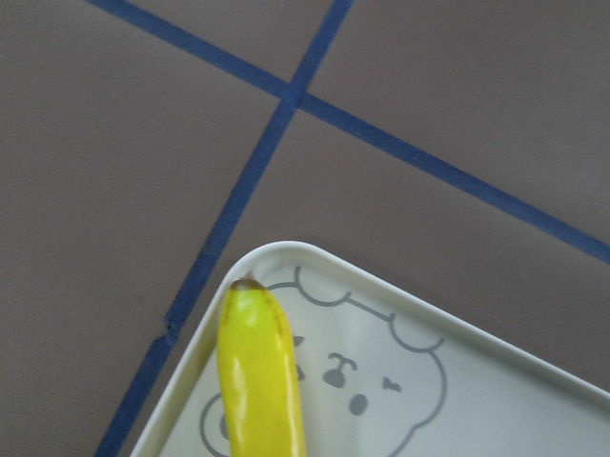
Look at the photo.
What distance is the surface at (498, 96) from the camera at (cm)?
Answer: Around 24.2 cm.
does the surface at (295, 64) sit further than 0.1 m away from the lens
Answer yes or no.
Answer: yes
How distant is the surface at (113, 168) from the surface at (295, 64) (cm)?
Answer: About 10.7 cm, straight-line.
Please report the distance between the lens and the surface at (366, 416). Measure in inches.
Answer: Roughly 8.5 in.
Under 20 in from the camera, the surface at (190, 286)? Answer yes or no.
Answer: yes
